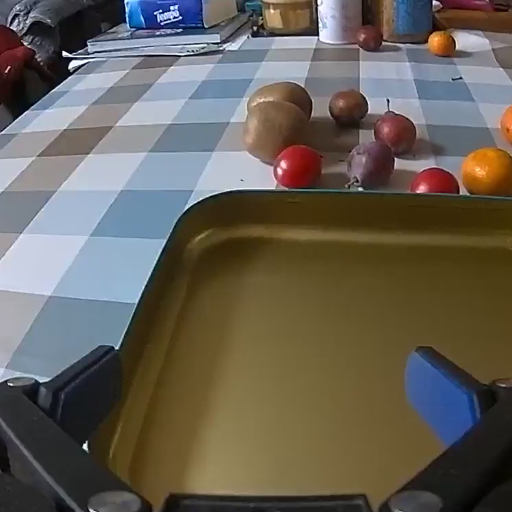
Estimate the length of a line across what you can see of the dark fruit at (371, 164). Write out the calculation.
Physical size ≈ 3.6 cm
Edges: (346, 164), (394, 164)
Size in pixels = 394 - 346 = 48 px
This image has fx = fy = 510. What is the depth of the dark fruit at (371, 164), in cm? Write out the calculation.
Depth = focal length × physical size / size in pixels = 510 × 3.6 / 48 = 38.2 cm
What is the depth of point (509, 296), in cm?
27.9
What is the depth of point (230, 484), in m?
0.205
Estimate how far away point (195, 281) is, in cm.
30.9
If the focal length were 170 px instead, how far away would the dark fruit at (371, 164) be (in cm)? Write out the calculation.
Depth = focal length × physical size / size in pixels = 170 × 3.6 / 48 = 12.8 cm
